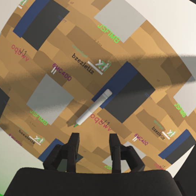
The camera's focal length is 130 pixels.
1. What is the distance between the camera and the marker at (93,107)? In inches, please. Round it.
10 in
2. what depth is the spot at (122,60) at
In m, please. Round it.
0.24 m
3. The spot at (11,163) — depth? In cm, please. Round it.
34 cm
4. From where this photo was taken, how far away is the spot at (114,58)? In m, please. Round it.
0.24 m
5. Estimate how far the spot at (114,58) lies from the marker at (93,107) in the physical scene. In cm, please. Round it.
10 cm
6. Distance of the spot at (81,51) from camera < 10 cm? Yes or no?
no
